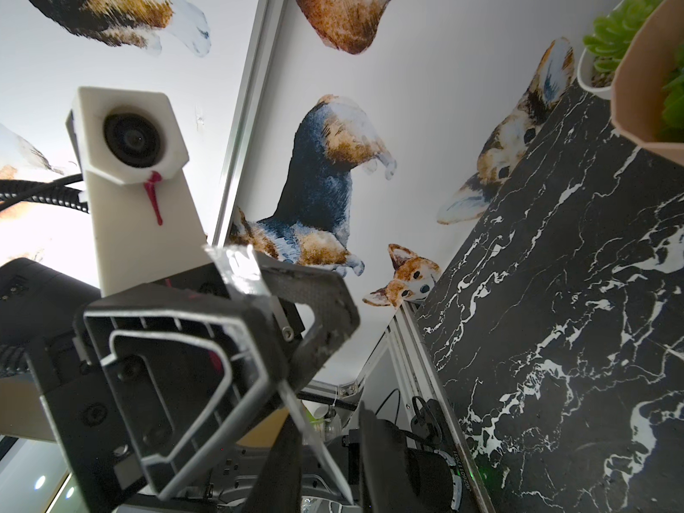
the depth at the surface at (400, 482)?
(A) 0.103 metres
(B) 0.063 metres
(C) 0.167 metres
(B)

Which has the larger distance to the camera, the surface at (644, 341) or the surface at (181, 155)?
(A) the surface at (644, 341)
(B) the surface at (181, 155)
(A)

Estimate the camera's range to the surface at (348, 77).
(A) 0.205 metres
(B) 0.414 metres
(B)

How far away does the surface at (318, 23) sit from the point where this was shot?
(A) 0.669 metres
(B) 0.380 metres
(B)

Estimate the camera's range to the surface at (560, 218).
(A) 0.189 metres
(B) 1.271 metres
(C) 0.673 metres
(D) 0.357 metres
(D)

